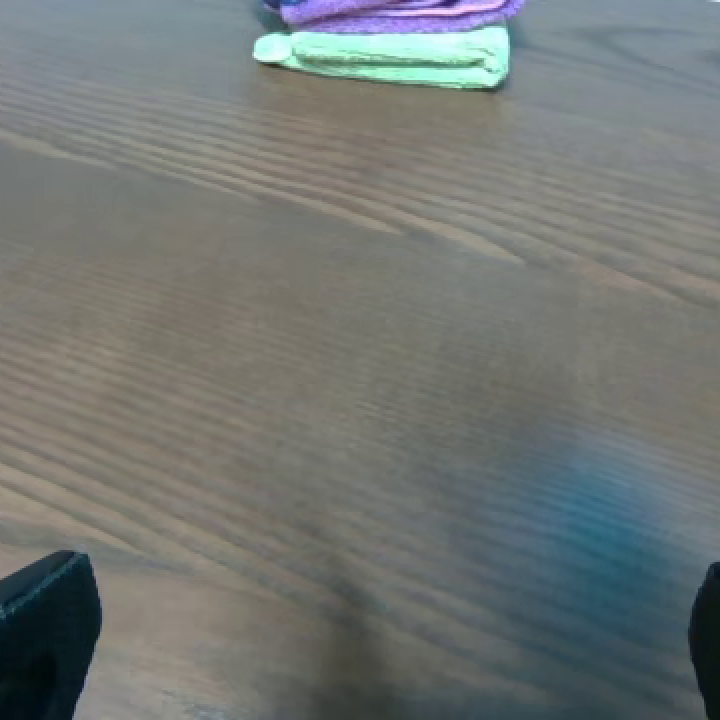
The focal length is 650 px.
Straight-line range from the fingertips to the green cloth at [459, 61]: 36.8 cm.
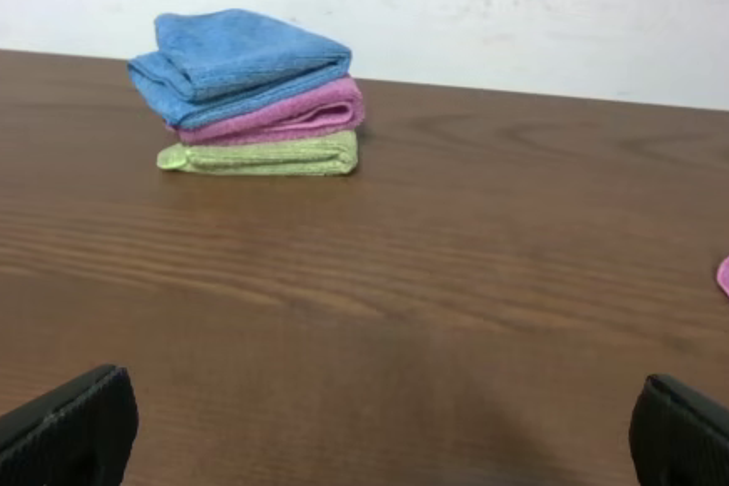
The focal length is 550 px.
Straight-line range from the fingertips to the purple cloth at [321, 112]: 37.6 cm.
